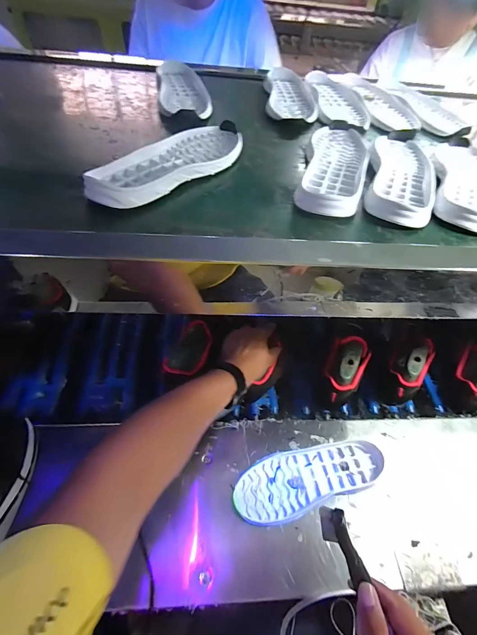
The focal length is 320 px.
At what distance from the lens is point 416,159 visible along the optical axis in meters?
0.535

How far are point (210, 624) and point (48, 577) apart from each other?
0.988 metres

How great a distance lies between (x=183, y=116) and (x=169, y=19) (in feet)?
2.687

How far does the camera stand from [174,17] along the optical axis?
1060 mm

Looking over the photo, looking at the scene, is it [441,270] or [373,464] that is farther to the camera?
[373,464]

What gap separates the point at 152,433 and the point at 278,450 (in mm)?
275

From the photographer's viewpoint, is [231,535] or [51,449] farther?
[51,449]

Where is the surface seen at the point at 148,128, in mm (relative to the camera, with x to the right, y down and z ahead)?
(-153, -321, 546)

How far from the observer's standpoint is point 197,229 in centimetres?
38.9

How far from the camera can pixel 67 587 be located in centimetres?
20.7

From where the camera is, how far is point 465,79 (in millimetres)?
1127

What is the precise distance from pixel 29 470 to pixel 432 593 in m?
0.601

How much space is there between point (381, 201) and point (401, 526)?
472mm

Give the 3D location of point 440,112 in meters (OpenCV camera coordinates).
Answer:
(0.430, -0.437, 0.689)

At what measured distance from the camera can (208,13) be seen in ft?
3.483

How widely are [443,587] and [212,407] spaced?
15.80 inches

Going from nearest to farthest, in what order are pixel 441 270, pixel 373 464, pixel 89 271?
pixel 441 270, pixel 373 464, pixel 89 271

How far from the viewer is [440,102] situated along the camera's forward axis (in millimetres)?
731

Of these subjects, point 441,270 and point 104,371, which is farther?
point 104,371

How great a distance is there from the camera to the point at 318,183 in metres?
0.447

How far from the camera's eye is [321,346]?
0.726 metres

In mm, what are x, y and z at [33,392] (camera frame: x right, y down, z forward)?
(-382, 141, 601)

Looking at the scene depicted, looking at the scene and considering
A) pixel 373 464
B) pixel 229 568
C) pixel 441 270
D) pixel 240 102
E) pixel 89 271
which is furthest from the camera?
pixel 89 271
